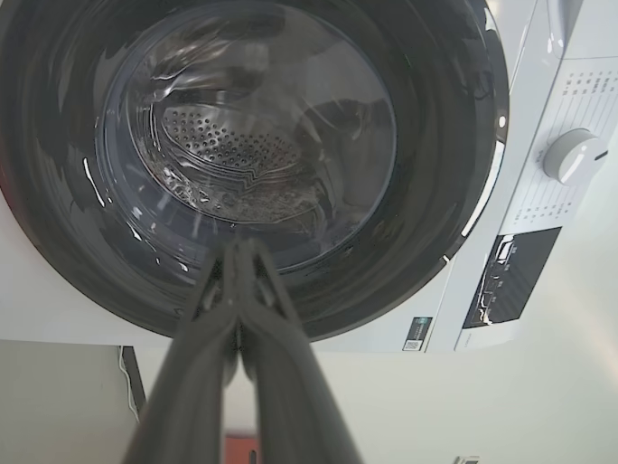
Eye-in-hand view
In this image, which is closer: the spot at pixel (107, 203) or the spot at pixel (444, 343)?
spot at pixel (107, 203)
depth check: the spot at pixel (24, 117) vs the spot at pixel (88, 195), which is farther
spot at pixel (88, 195)
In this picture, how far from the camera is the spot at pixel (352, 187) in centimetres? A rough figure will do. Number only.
48
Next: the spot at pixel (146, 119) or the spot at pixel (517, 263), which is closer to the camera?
spot at pixel (146, 119)
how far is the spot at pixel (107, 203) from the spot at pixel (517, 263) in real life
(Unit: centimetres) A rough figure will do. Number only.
48
